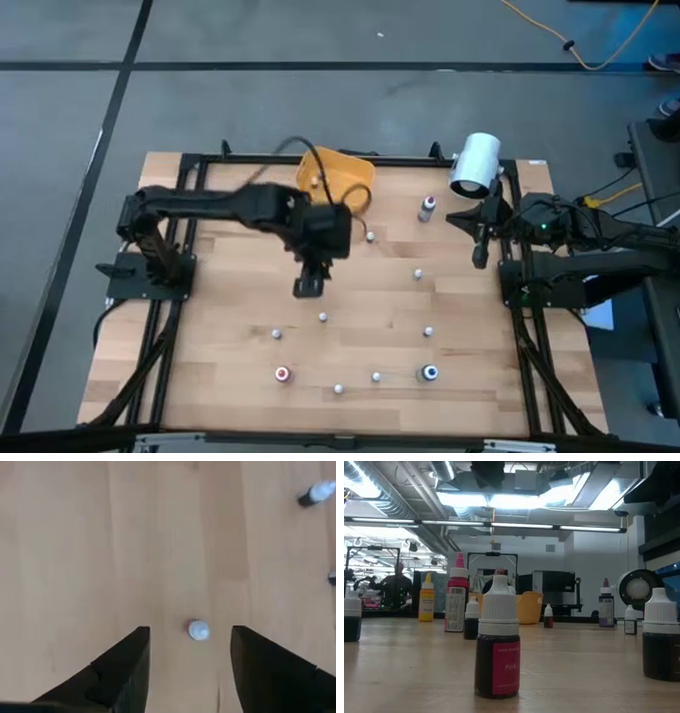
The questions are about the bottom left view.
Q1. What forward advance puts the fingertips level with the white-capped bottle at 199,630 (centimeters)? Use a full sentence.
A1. Only counting the approach direction, the white-capped bottle at 199,630 is forward of the fingertip plane by 17.2 centimeters.

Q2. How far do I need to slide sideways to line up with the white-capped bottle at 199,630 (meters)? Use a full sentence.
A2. The horizontal offset in the image from the tool tip to the white-capped bottle at 199,630 is 0.032 meters right.

